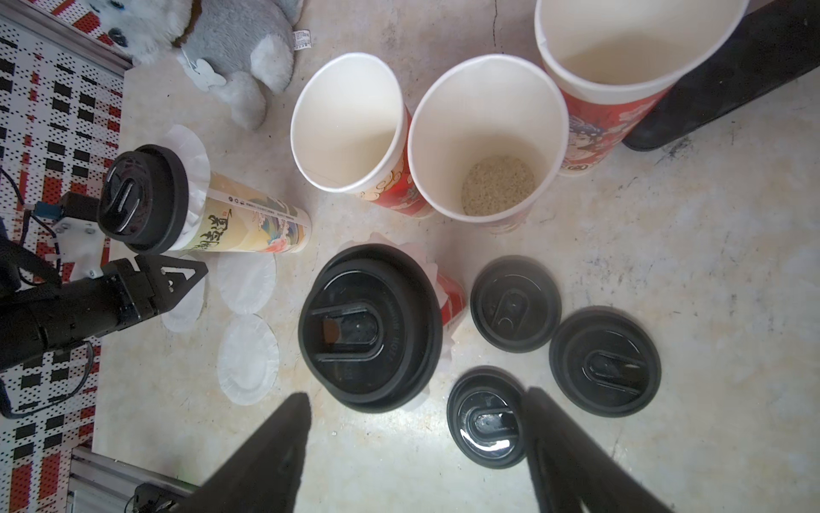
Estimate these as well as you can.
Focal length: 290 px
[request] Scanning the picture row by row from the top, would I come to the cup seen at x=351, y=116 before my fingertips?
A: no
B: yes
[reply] B
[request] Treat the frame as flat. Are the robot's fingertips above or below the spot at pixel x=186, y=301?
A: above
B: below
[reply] B
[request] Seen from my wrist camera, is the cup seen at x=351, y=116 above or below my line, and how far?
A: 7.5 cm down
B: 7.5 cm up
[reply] B
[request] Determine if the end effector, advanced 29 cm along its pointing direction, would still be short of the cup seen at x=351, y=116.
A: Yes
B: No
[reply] B
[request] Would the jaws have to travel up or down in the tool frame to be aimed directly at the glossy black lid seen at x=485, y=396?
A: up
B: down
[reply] B
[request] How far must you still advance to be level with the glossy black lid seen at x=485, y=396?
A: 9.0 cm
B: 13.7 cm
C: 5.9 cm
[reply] B
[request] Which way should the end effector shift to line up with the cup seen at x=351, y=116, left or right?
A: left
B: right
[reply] A
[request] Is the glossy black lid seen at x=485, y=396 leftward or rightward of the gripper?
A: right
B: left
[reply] A
